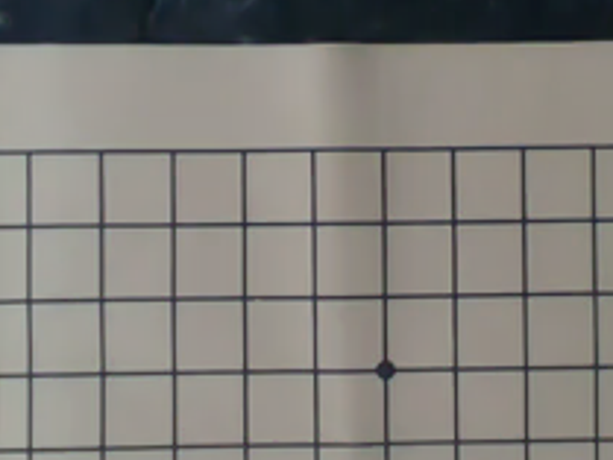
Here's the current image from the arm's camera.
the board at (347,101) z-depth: 42.6 centimeters
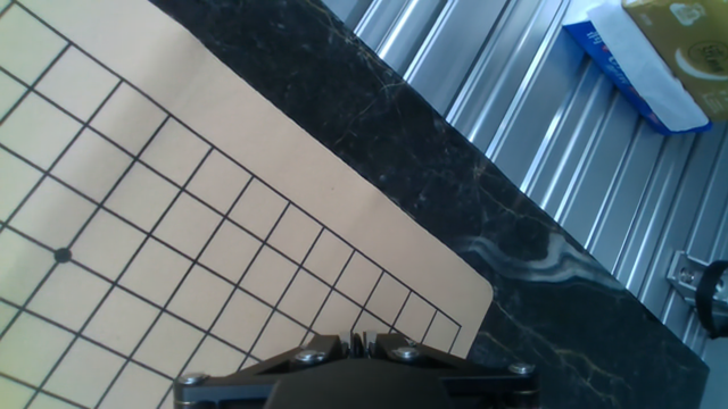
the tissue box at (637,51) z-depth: 35.0 centimeters
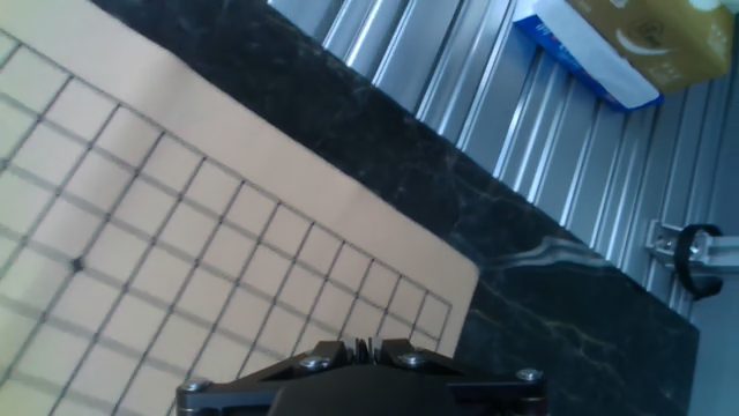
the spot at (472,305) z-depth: 35.2 centimeters
